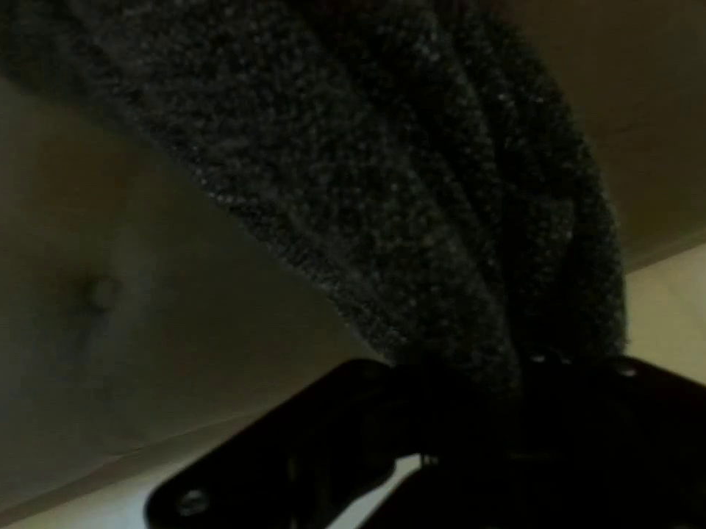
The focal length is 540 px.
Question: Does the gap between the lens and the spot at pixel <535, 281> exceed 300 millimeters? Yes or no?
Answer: No

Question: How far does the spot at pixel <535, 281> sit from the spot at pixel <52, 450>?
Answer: Estimated: 33.2 centimeters.

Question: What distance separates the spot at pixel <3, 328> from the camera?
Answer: Around 34.7 centimeters.

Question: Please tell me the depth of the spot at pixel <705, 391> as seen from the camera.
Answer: 11.0 centimeters or so.

